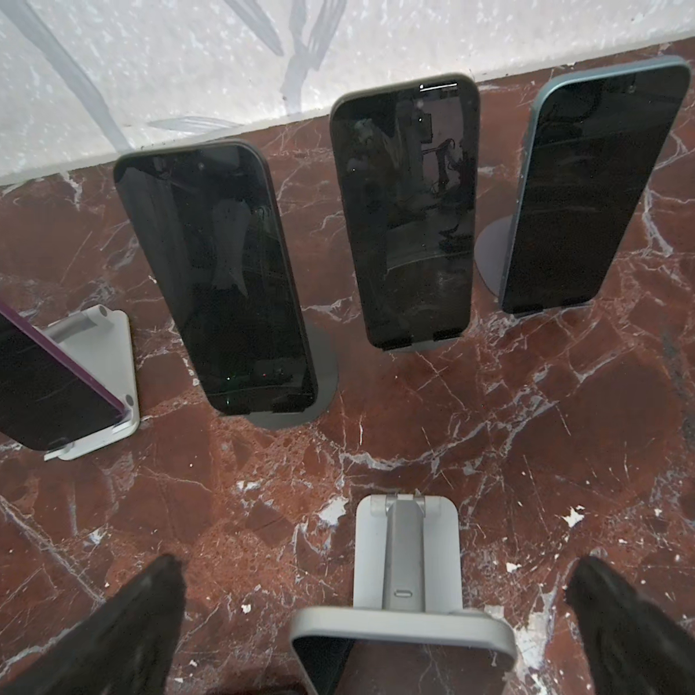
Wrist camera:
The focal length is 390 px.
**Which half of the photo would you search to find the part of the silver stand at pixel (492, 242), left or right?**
right

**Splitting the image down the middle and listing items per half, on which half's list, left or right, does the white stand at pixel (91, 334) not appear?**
right

